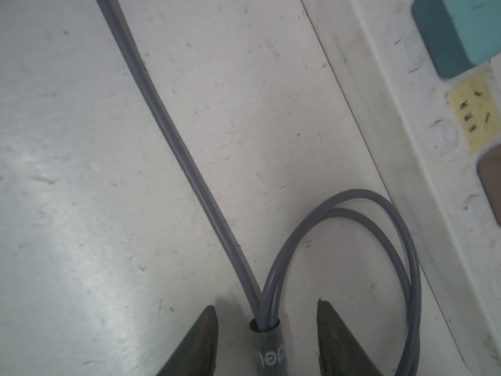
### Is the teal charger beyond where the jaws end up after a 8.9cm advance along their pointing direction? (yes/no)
No

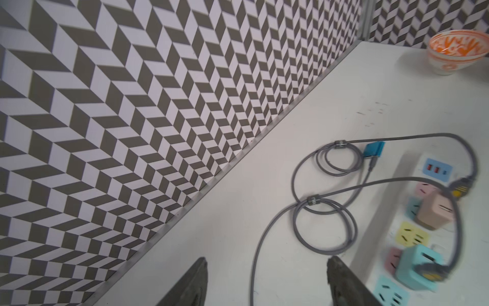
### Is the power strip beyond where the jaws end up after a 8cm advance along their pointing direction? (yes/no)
Yes

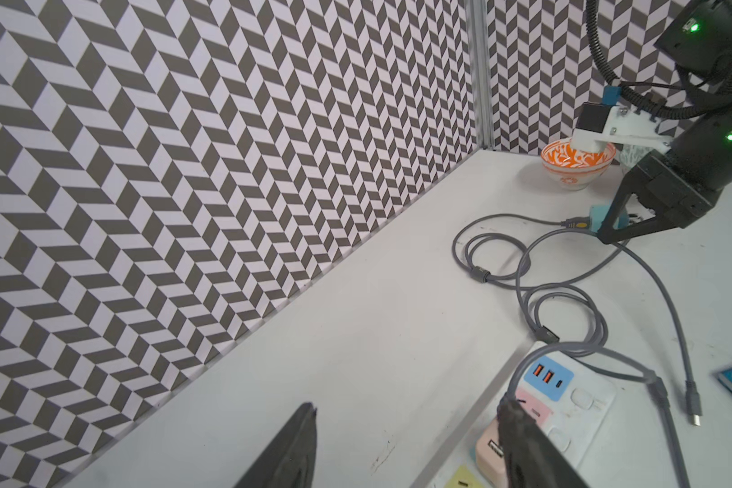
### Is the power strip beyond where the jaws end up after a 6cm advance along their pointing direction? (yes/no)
Yes

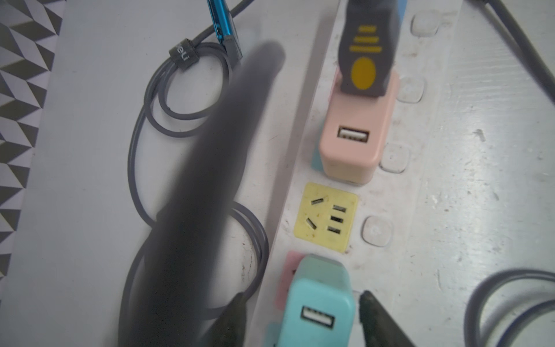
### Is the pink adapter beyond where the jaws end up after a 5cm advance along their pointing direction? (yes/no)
No

